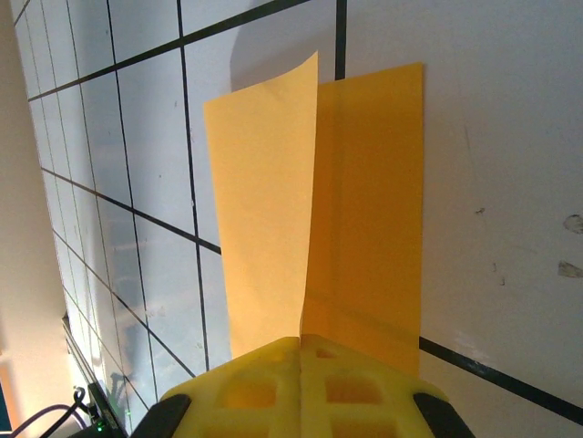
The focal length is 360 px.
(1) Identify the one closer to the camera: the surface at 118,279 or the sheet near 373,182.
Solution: sheet near 373,182
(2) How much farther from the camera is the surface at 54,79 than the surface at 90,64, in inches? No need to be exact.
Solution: 4
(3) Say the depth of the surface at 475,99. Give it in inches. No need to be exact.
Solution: 3
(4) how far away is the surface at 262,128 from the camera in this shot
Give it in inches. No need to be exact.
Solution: 5
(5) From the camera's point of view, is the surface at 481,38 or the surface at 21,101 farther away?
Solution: surface at 21,101
